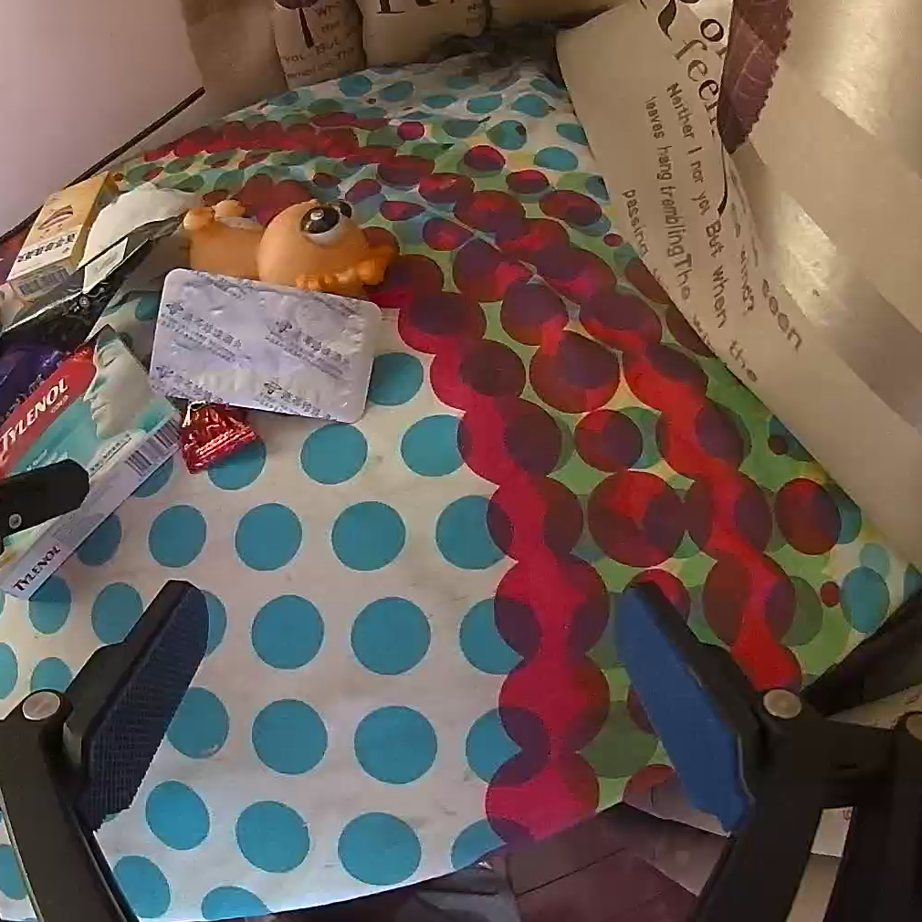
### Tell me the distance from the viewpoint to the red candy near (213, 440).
0.196 m

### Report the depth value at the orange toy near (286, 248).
0.196 m

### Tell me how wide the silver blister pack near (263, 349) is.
0.044 m

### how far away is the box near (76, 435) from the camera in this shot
0.192 m

